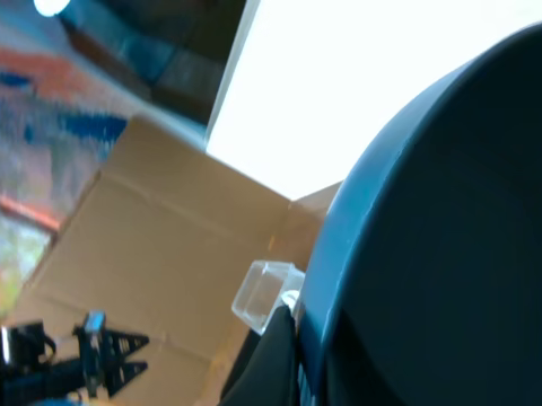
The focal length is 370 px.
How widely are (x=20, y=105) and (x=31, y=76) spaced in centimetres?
9.8

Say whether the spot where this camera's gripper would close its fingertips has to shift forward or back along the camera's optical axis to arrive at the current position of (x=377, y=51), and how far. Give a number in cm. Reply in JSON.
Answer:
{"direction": "forward", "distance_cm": 38.9}

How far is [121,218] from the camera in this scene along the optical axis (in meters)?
1.176

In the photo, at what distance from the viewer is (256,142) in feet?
3.308

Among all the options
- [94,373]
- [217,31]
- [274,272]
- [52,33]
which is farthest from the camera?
[52,33]

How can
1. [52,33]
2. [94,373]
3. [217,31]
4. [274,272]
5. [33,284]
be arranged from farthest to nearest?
1. [52,33]
2. [33,284]
3. [274,272]
4. [217,31]
5. [94,373]

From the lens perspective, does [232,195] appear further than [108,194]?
Yes

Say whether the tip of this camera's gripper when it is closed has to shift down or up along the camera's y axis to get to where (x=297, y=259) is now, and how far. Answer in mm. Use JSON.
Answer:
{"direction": "down", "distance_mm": 114}

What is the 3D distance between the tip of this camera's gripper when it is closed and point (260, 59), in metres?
0.626

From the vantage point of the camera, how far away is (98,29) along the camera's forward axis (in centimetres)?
97.9

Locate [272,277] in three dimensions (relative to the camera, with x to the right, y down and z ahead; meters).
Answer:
(0.007, 0.190, 0.934)

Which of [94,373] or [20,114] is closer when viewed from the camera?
[94,373]

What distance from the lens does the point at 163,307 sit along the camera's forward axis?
1.174m

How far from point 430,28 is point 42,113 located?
1.165 meters

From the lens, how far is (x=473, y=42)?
1.292 ft

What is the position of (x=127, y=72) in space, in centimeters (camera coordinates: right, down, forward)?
(-42.8, -39.2, 113.4)

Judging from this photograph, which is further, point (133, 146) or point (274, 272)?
point (133, 146)

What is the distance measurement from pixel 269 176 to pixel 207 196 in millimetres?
220

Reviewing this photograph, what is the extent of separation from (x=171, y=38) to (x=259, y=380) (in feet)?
2.879

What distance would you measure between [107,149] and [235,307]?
0.677m

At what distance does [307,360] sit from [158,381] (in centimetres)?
124.5

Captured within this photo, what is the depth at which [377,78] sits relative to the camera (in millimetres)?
532

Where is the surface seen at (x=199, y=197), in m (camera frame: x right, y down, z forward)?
(-0.235, -0.017, 1.248)

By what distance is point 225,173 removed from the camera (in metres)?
1.280

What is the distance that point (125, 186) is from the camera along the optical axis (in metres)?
1.192

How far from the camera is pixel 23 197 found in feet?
3.707

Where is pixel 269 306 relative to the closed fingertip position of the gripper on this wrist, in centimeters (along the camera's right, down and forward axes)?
(-1.0, 22.5, 83.0)
